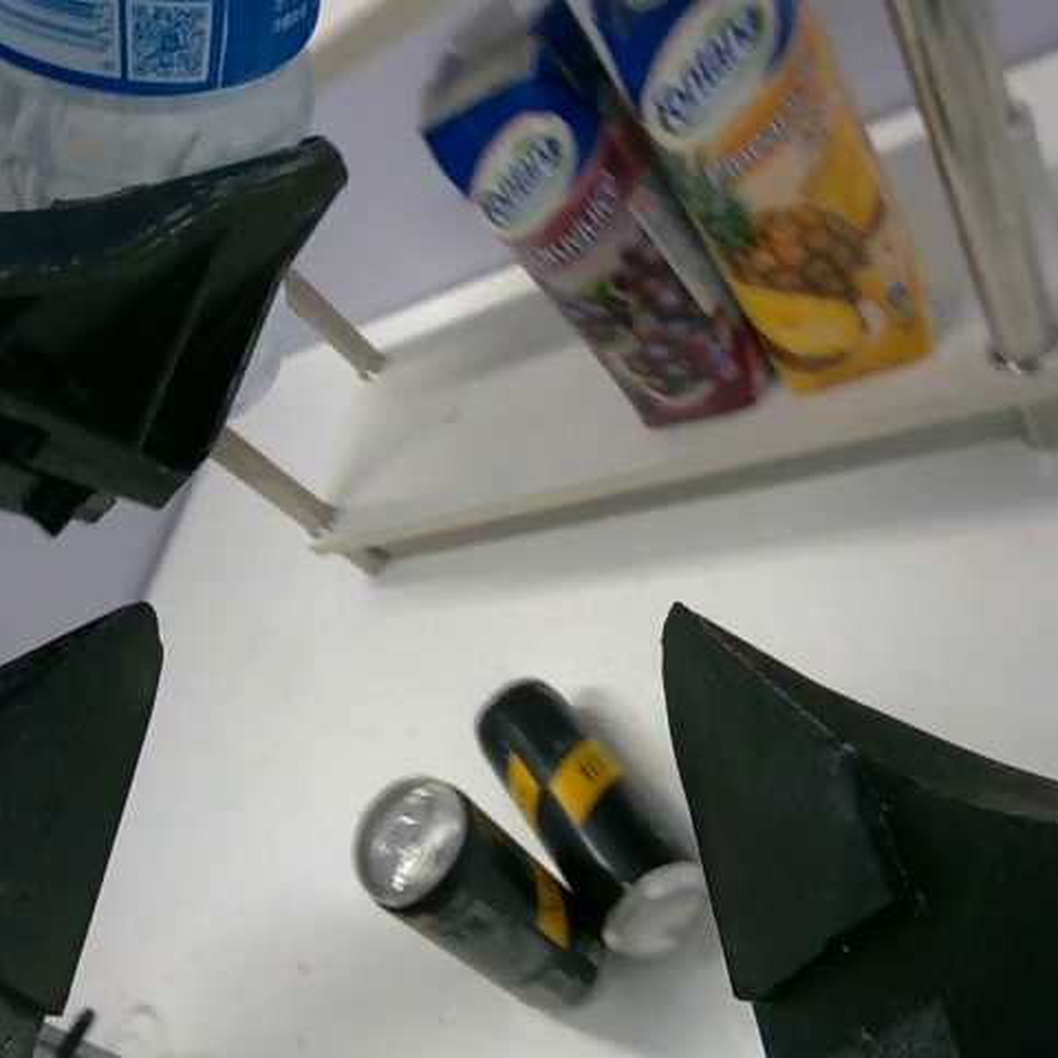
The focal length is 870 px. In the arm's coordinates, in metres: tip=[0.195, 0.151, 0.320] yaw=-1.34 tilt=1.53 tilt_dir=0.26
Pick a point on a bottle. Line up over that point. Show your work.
Bottle: pixel (95, 98)
Where the gripper would land: (915, 948)
Error right in the image: about -0.007 m
Error up in the image: about 0.072 m
Image right, in the arm's axes = (cos(yaw), sin(yaw)) = (cos(-1.34), sin(-1.34)) = (0.229, -0.973)
Image up, in the arm's axes = (-sin(yaw), cos(yaw)) = (0.973, 0.229)
Move = error right * image right + error up * image up = -0.007 * (0.229, -0.973) + 0.072 * (0.973, 0.229) = (0.068, 0.023) m
Goal = tip + move = (0.195, 0.151) + (0.068, 0.023) = (0.263, 0.174) m
Length of the move = sqrt(0.068^2 + 0.023^2) = 0.072 m
Lined up before moving (within 0.02 m)? 0.072 >= 0.02, so no
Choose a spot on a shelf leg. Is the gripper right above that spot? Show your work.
Shelf leg: pixel (1050, 424)
Where the gripper would land: (915, 948)
Error right in the image: about 0.130 m
Error up in the image: about 0.213 m
Image right, in the arm's axes = (cos(yaw), sin(yaw)) = (cos(-1.34), sin(-1.34)) = (0.229, -0.973)
Image up, in the arm's axes = (-sin(yaw), cos(yaw)) = (0.973, 0.229)
Move = error right * image right + error up * image up = 0.130 * (0.229, -0.973) + 0.213 * (0.973, 0.229) = (0.237, -0.078) m
Goal = tip + move = (0.195, 0.151) + (0.237, -0.078) = (0.432, 0.073) m
Length of the move = sqrt(0.237^2 + (-0.078)^2) = 0.250 m
Lined up (within 0.02 m)? 0.250 >= 0.02, so no
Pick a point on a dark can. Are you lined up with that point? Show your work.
Dark can: pixel (437, 865)
Where the gripper would land: (915, 948)
Error right in the image: about -0.136 m
Error up in the image: about 0.025 m
Image right, in the arm's axes = (cos(yaw), sin(yaw)) = (cos(-1.34), sin(-1.34)) = (0.229, -0.973)
Image up, in the arm's axes = (-sin(yaw), cos(yaw)) = (0.973, 0.229)
Move = error right * image right + error up * image up = -0.136 * (0.229, -0.973) + 0.025 * (0.973, 0.229) = (-0.007, 0.138) m
Goal = tip + move = (0.195, 0.151) + (-0.007, 0.138) = (0.188, 0.289) m
Length of the move = sqrt((-0.007)^2 + 0.138^2) = 0.138 m
Lined up (within 0.02 m)? 0.138 >= 0.02, so no
